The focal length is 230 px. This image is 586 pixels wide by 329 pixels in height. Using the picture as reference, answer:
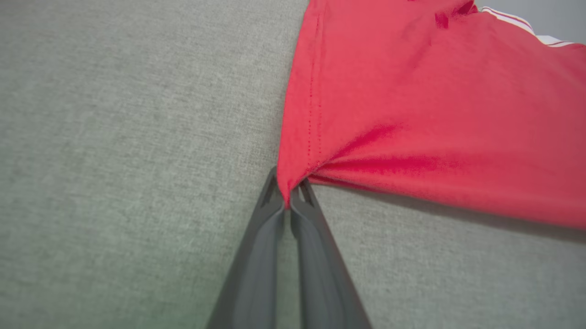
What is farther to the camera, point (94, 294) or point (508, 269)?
point (508, 269)

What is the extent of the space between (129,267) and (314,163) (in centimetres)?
8.6

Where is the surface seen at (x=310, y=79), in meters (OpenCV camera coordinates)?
(0.011, -0.049, 0.139)

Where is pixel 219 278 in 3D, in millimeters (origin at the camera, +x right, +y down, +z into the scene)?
(-28, 47, 87)

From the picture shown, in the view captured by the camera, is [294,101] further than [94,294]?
Yes

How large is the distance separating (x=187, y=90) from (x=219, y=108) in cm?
2.1

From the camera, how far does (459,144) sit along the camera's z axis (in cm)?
13.0

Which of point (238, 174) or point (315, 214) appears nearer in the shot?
point (315, 214)

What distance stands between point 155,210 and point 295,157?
6.4 cm

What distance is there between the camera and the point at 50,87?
110 mm

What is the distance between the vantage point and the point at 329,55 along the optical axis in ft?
0.520

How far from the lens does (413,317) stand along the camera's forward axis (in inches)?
3.53

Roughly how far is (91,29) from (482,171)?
25.2 centimetres

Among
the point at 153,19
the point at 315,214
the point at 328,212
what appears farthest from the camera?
the point at 153,19

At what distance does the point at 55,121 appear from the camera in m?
0.102

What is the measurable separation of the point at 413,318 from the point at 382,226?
3.8 cm

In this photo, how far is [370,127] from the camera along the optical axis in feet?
0.413

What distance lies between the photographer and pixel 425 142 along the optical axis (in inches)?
5.01

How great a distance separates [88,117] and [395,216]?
0.157 meters

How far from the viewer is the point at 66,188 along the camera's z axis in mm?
90

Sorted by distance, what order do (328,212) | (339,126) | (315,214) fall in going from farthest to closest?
(339,126) > (328,212) > (315,214)

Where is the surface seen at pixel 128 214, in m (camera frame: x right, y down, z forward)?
(-0.067, 0.023, 0.090)

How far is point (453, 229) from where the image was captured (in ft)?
0.357
